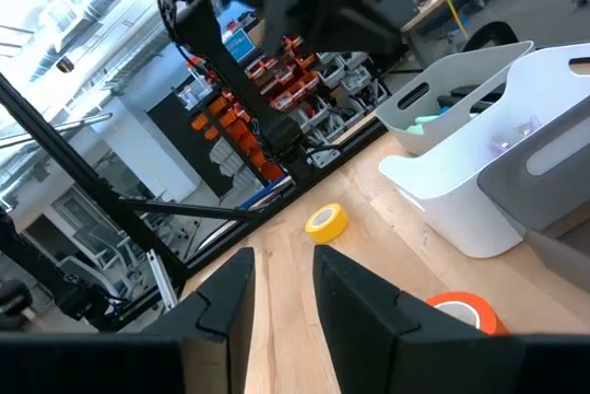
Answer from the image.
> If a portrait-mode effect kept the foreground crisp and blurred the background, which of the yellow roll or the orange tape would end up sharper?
the orange tape
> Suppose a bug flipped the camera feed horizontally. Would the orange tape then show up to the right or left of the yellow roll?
left
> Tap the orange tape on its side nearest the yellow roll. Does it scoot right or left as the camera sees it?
right
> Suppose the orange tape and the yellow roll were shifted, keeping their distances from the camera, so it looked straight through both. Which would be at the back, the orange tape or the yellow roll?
the yellow roll
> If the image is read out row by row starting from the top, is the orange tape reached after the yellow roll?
yes
